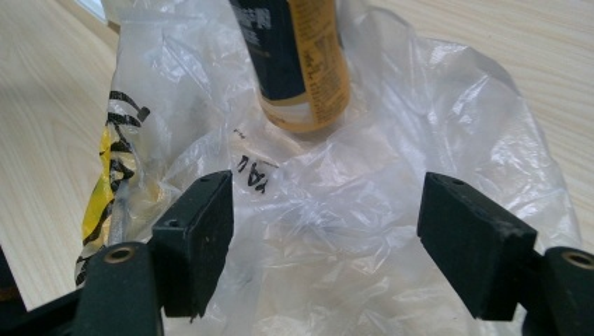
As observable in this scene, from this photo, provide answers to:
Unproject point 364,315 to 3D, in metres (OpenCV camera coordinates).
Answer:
(0.034, 0.073, 0.150)

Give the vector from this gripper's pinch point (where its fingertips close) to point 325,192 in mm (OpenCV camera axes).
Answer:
(8, 8, 62)

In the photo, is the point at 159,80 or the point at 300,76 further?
the point at 159,80

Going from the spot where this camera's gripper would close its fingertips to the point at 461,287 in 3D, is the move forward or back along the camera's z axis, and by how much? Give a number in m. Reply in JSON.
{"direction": "back", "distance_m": 0.034}

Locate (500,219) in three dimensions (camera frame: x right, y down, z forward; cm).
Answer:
(4.6, 1.2, 6.8)

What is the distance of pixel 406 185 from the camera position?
170mm

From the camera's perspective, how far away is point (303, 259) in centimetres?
16.2

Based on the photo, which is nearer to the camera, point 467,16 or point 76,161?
point 76,161

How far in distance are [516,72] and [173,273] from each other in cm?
27.6

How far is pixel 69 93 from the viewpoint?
0.286 m

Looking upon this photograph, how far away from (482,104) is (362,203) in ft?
0.301

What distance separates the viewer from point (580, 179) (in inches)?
7.13

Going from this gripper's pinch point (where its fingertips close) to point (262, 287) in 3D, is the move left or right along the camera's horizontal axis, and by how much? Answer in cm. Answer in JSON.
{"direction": "left", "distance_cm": 2.7}

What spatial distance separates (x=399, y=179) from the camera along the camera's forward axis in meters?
0.172

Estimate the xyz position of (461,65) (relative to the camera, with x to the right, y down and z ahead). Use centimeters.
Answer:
(10.0, -6.3, 18.4)

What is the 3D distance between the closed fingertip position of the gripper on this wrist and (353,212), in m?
0.062

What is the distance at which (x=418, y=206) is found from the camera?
0.163 meters

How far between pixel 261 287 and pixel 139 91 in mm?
135

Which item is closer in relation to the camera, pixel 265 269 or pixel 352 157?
pixel 265 269

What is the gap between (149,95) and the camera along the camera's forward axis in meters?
0.187

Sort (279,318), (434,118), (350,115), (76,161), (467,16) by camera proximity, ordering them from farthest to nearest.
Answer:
1. (467,16)
2. (76,161)
3. (350,115)
4. (434,118)
5. (279,318)

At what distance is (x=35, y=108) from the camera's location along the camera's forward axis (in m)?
0.280

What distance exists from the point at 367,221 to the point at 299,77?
8.6cm

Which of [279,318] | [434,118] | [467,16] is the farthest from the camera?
[467,16]

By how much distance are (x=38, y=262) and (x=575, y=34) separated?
430 mm

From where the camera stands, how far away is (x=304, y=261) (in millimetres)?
162

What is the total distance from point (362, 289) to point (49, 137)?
0.277 meters
